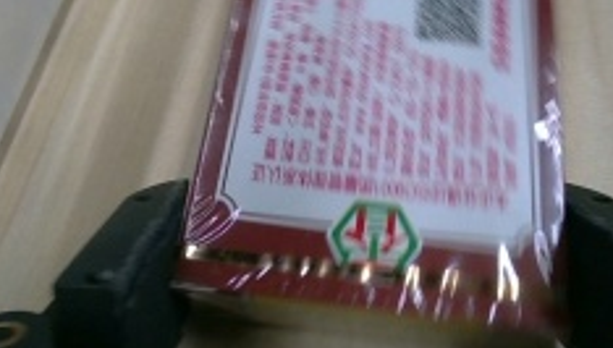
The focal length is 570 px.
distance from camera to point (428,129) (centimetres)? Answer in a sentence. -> That's 8.5 cm.
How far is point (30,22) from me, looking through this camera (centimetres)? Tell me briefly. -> Somewhere near 13.0 cm.
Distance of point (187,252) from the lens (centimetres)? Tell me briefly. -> 8.1 cm or so.
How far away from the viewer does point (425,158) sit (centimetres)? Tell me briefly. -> 8.3 cm, roughly.
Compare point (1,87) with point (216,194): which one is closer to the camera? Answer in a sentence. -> I'd say point (216,194).
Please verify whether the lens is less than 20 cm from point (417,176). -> Yes
